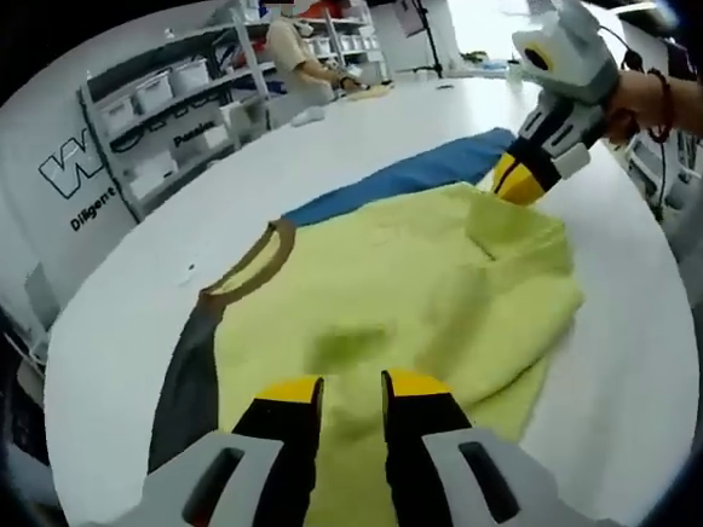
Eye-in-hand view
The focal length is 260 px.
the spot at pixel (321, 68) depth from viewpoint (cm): 115.0
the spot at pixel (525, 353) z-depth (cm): 12.5
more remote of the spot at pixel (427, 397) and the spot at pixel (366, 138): spot at pixel (366, 138)
